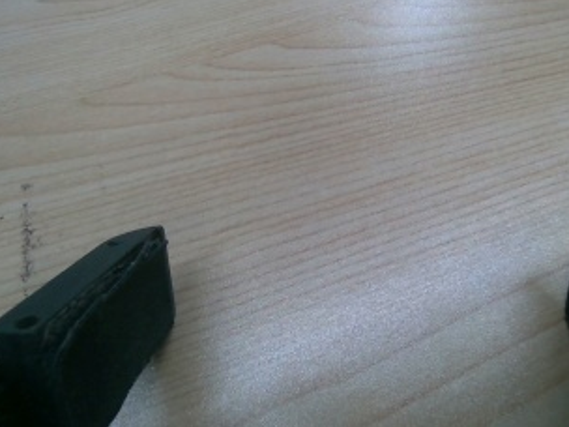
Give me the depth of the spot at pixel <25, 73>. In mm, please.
145
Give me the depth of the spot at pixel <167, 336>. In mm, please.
103
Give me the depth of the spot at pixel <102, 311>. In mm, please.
67
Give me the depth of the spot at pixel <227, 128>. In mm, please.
129
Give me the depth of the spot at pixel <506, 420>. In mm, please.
88
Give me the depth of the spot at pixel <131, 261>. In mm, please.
76
